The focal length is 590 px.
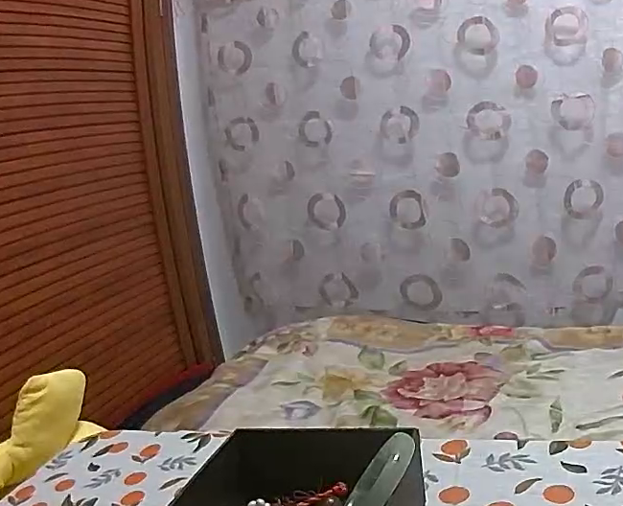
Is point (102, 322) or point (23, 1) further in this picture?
point (102, 322)

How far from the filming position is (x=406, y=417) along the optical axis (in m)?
1.077

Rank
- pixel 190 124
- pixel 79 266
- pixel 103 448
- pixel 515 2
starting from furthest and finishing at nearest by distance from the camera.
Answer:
pixel 190 124
pixel 515 2
pixel 79 266
pixel 103 448

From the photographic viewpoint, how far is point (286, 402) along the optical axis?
1.200 m

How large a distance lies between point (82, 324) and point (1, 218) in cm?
29.8

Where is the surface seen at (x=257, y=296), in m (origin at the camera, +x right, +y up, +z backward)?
(-0.231, -0.180, -2.521)

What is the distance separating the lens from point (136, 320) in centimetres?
133.9

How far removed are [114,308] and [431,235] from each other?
1.296 metres

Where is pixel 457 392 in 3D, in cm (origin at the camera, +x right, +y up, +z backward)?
(30.2, -28.7, -117.0)

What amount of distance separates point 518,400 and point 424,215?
3.935 ft

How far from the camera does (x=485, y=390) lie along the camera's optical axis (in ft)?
3.781

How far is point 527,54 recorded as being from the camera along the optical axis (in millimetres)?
1957

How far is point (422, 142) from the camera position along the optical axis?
7.070 feet

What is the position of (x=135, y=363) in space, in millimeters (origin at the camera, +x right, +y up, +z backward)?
(-411, -233, -1309)

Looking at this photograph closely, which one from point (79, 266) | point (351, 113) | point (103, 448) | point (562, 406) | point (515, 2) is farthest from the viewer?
point (351, 113)

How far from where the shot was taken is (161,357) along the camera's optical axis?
4.612 ft

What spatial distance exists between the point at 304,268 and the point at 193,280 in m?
0.848

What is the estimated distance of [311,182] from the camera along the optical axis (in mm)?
2336

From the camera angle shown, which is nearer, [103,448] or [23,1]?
[103,448]

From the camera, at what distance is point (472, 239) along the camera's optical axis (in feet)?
7.030

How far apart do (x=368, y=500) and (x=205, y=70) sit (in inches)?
93.48

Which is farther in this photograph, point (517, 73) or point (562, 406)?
point (517, 73)

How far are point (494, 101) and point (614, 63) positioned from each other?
46.1cm
